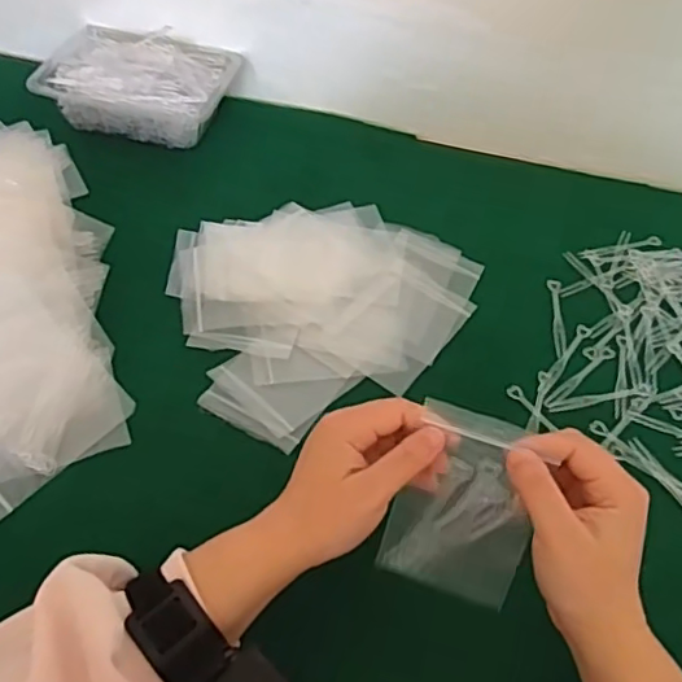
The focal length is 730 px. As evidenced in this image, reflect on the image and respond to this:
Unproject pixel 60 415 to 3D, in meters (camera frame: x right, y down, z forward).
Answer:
(-0.193, 0.051, 0.499)

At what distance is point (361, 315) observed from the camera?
1.937ft

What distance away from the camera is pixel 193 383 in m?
0.541

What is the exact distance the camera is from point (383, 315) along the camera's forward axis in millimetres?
593

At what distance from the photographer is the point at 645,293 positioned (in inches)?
24.74

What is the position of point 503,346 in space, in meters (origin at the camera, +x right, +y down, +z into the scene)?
(0.130, 0.005, 0.582)

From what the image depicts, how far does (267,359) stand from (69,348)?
142 mm

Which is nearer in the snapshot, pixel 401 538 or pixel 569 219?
pixel 401 538

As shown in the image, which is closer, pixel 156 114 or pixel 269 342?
pixel 269 342

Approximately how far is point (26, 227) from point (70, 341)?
0.103m

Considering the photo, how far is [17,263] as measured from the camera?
1.724 ft

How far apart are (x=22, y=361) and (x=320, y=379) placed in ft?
0.690

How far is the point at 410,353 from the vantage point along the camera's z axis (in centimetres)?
57.2

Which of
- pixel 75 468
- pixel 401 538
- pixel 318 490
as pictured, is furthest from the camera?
pixel 75 468

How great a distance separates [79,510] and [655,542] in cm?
38.4

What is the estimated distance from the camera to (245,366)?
54.9 centimetres

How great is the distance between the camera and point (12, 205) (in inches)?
22.24

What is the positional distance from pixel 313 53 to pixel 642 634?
1.886 feet

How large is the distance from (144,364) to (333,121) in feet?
1.088

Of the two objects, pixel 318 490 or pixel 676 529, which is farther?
pixel 676 529

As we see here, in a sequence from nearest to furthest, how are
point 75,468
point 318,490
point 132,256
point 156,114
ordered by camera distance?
1. point 318,490
2. point 75,468
3. point 132,256
4. point 156,114

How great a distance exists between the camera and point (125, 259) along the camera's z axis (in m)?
0.602

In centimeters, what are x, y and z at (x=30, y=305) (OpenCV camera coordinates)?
(-22.1, -2.5, 51.8)
